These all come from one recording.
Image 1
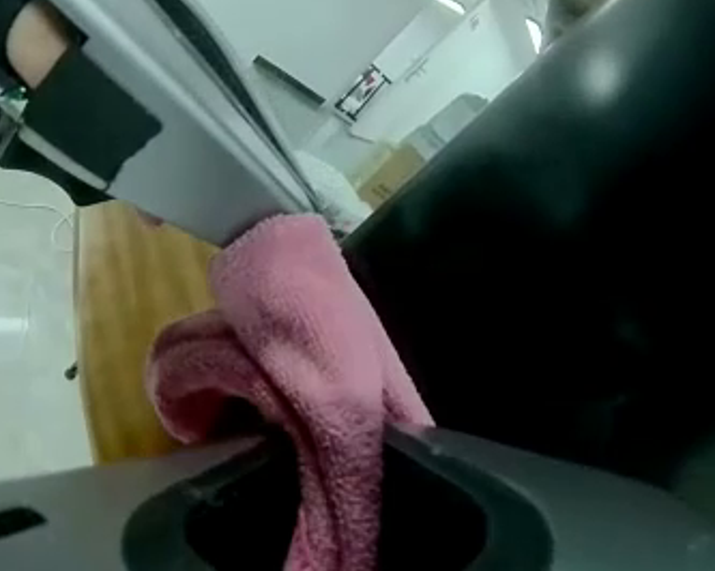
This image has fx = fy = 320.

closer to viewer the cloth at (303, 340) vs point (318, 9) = the cloth at (303, 340)
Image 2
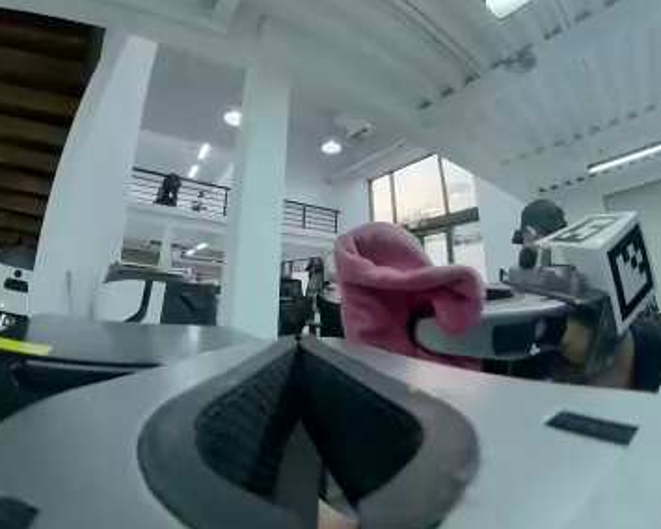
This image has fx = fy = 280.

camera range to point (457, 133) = 9 feet
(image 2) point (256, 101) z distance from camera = 4 feet
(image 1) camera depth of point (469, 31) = 9 feet
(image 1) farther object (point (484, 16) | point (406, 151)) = point (484, 16)
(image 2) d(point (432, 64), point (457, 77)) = 1 foot
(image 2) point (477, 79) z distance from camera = 6 feet
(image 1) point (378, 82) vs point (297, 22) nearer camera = point (297, 22)
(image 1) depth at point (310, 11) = 8 feet
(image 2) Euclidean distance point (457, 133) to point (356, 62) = 5 feet
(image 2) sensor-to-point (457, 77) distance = 6 feet
